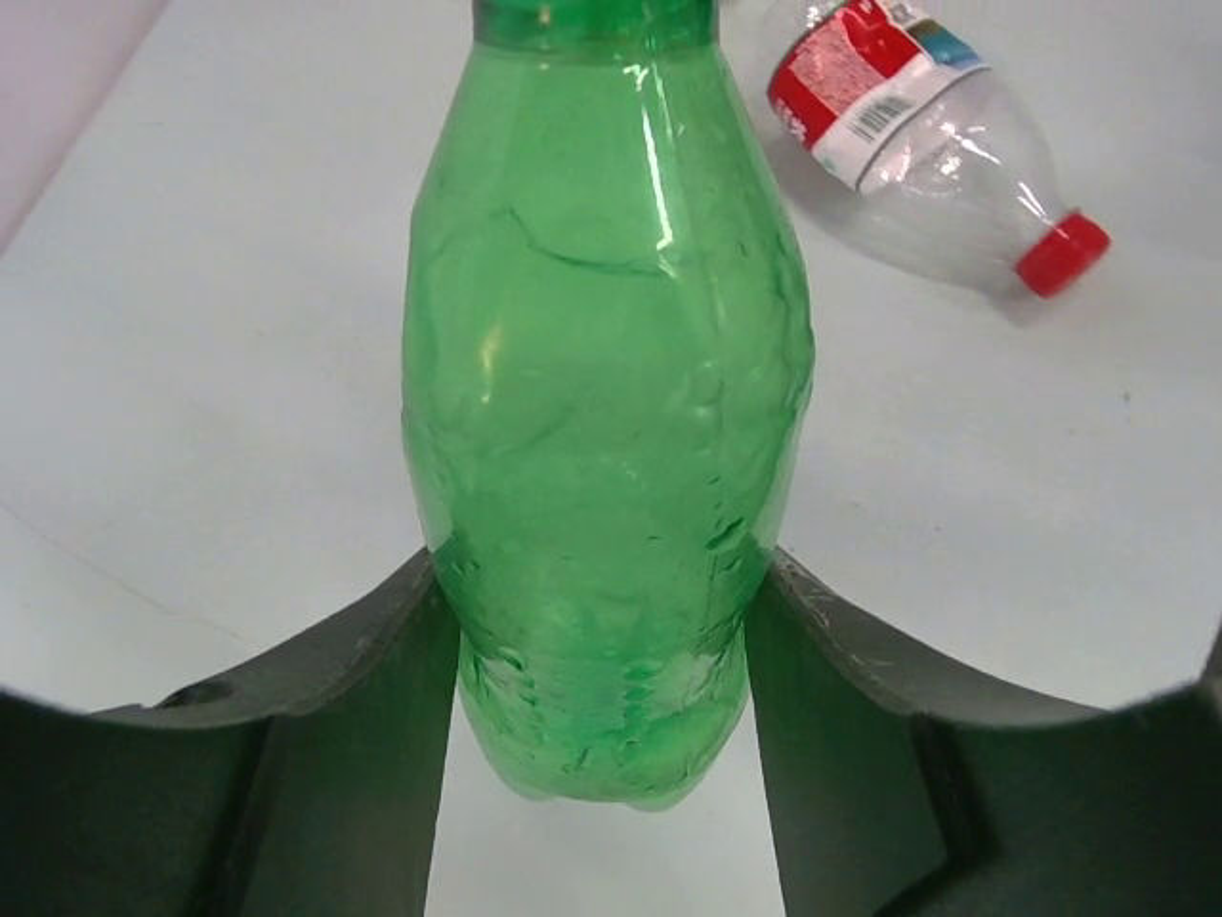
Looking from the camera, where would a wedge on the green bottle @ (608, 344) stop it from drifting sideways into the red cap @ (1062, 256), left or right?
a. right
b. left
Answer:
a
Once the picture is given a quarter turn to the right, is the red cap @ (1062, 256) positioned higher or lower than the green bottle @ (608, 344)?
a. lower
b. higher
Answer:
a
